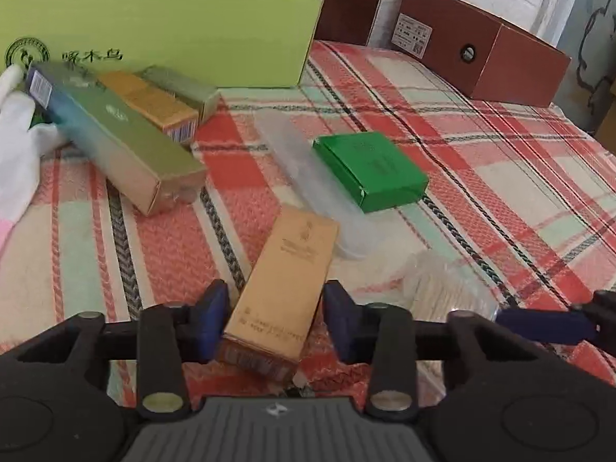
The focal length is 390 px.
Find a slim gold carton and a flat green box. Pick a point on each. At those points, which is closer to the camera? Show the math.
Slim gold carton: pixel (287, 286), depth ~ 14.2 cm
Flat green box: pixel (371, 166), depth ~ 24.3 cm
Compare the depths: 14.2 < 24.3
Answer: slim gold carton
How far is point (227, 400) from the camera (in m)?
0.061
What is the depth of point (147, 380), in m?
0.066
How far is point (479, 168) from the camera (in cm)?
32.5
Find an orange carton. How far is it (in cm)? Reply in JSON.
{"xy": [157, 103], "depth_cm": 23.2}
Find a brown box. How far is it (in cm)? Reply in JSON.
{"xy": [480, 61], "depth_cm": 41.8}
